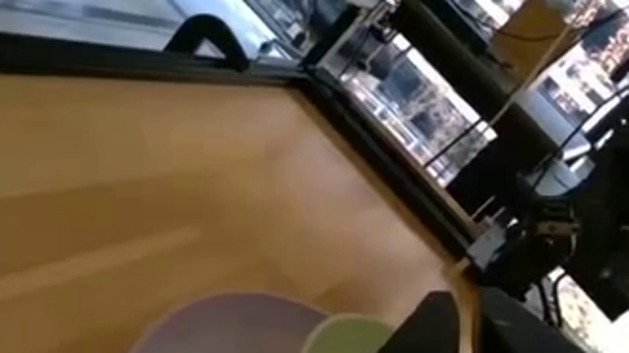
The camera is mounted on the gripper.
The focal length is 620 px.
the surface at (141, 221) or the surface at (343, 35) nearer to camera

surface at (141, 221)

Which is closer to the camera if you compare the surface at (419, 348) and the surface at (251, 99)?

surface at (419, 348)

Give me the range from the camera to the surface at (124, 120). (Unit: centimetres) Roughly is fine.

50

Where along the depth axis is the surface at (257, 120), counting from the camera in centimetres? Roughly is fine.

67

